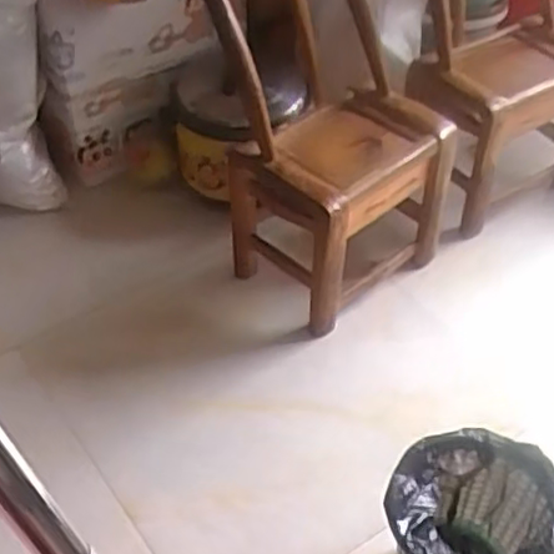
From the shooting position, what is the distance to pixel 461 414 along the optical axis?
1472 millimetres

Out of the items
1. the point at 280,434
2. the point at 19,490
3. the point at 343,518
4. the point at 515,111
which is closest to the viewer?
the point at 19,490

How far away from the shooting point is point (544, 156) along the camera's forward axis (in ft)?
5.747

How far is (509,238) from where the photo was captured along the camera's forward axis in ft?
5.746

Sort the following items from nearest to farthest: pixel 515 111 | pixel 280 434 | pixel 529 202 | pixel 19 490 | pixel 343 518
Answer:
pixel 19 490 → pixel 343 518 → pixel 280 434 → pixel 515 111 → pixel 529 202

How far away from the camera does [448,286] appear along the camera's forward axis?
5.474 ft

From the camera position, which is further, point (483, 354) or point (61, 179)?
point (61, 179)

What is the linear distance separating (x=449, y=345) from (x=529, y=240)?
0.381 metres

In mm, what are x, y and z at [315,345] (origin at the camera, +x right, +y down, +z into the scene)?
(78, 140, 1575)

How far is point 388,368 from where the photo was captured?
5.124 feet

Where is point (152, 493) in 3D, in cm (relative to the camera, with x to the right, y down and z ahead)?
(-21.7, 38.1, 134.5)

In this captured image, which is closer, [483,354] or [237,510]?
[237,510]

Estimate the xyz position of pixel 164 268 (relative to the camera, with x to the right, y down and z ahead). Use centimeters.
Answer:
(-25.2, -1.4, 177.3)

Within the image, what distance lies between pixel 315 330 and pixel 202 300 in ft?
0.922

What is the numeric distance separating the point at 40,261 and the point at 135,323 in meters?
0.280

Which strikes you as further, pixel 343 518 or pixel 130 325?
pixel 130 325

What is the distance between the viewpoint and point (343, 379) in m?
1.537

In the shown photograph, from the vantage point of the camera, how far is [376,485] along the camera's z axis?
130.7cm

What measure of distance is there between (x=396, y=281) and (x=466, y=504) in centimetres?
56.8

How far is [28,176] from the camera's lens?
5.774 ft

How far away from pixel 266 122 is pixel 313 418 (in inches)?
21.75

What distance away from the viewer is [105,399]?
1539 millimetres

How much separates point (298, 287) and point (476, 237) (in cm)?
42.1
